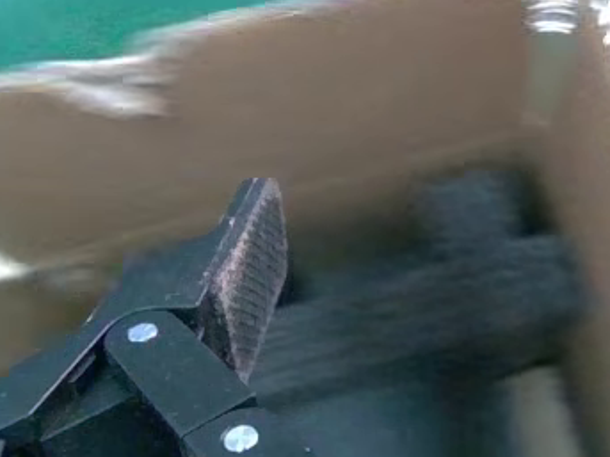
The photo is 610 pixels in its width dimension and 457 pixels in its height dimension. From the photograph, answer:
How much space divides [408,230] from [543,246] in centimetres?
7.1

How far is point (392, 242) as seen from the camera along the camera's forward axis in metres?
0.39

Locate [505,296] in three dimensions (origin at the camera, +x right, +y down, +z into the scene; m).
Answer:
(0.089, 0.031, 0.338)

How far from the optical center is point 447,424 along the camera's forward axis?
37.5 cm

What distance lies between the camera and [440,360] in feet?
1.16

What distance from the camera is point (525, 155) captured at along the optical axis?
0.35m

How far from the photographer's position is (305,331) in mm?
363

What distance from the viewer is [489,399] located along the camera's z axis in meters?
0.38

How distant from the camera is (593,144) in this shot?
282 millimetres

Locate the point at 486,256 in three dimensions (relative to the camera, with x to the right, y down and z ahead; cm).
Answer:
(8.2, 1.3, 34.4)

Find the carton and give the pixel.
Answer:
[349,79]

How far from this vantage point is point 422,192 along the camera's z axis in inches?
14.40
